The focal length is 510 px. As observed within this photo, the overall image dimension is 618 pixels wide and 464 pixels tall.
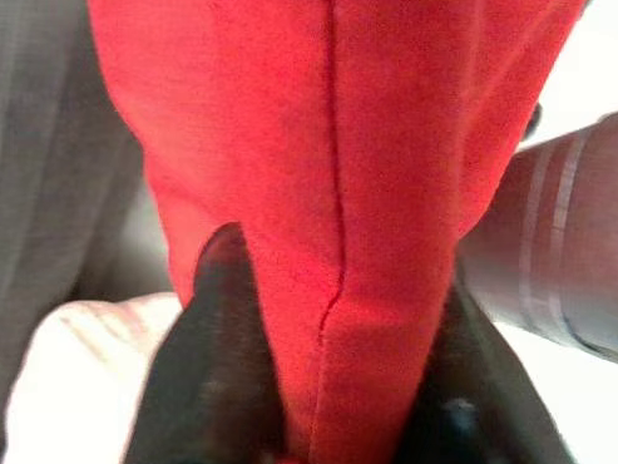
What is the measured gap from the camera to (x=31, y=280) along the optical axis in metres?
0.398

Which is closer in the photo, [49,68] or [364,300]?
[364,300]

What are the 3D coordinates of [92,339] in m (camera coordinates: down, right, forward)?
(0.090, -0.183, 0.425)

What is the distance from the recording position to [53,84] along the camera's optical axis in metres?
0.352

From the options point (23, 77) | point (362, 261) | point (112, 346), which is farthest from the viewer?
point (112, 346)

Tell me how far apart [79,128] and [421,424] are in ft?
1.305

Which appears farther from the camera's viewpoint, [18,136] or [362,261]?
[18,136]

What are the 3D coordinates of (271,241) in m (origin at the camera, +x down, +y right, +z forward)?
(0.001, -0.004, 0.056)

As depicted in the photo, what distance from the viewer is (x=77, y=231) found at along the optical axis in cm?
43.8

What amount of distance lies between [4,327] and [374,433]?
0.409 meters

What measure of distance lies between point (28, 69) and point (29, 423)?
273mm

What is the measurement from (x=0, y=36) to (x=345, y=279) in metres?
0.359

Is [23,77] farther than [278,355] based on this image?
Yes

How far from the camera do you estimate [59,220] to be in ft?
1.337

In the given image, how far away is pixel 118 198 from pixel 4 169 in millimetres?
164

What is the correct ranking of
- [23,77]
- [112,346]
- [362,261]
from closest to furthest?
1. [362,261]
2. [23,77]
3. [112,346]

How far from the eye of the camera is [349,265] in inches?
2.14

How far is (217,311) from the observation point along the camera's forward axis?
0.202 ft

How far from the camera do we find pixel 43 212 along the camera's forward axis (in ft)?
1.261

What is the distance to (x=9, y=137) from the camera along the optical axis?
1.109 feet

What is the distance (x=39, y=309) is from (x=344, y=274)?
43.5cm

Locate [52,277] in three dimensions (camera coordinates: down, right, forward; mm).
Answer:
(39, -218, 422)

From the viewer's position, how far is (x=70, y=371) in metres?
0.411
